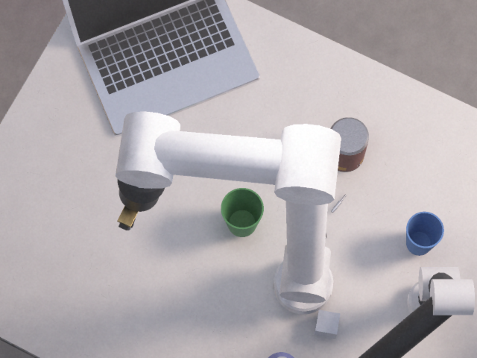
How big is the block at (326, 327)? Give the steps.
Actual size: about 4.6 cm
Opposite edges: (325, 337), (329, 312)
Size in pixels = sqrt((329 - 325)^2 + (337 - 312)^2) = 25 px
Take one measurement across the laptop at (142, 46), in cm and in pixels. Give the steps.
Actual size: about 30.3 cm
Opposite edges: (86, 69), (230, 12)
Size in pixels = sqrt((230 - 86)^2 + (69 - 12)^2) = 155 px
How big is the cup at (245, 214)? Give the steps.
Actual size: about 8.3 cm
Opposite edges: (233, 190), (253, 231)
Size in pixels = sqrt((253 - 233)^2 + (231 - 190)^2) = 46 px
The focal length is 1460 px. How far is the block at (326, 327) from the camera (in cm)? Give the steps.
Depth = focal length * actual size / size in pixels = 1460 * 4.6 / 25 = 268.6 cm
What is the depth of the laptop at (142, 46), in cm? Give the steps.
Depth = focal length * actual size / size in pixels = 1460 * 30.3 / 155 = 285.4 cm
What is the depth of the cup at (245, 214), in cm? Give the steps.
Depth = focal length * actual size / size in pixels = 1460 * 8.3 / 46 = 263.4 cm
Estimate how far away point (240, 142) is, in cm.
205.7
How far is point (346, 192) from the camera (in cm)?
277.0
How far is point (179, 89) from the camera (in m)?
2.82
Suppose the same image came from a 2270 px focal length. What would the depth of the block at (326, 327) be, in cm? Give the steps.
Depth = focal length * actual size / size in pixels = 2270 * 4.6 / 25 = 417.7 cm
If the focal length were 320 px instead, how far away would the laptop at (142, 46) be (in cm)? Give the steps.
Depth = focal length * actual size / size in pixels = 320 * 30.3 / 155 = 62.6 cm
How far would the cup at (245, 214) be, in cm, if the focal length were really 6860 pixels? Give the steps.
Depth = focal length * actual size / size in pixels = 6860 * 8.3 / 46 = 1237.8 cm
